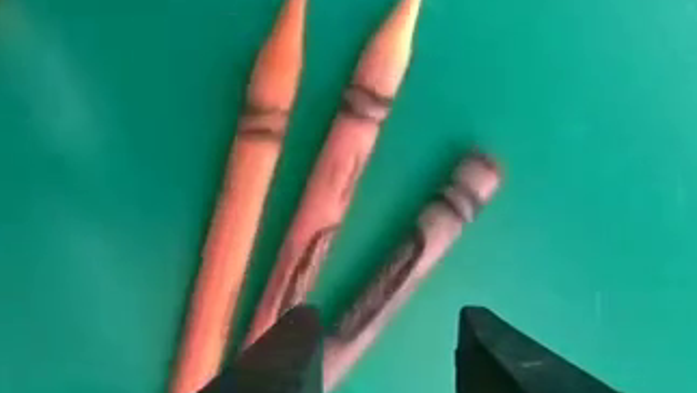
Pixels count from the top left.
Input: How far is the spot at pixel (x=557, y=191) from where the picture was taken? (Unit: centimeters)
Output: 15.4 centimeters.
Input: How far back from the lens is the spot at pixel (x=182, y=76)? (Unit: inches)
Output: 5.0 inches.
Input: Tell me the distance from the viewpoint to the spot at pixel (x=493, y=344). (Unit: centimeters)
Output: 9.1 centimeters.
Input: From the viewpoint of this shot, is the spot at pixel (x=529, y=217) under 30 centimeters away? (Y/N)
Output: Y.
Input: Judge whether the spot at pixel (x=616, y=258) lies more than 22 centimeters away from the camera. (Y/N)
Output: N.
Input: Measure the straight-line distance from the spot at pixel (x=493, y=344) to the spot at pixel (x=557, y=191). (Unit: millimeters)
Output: 72 millimeters.
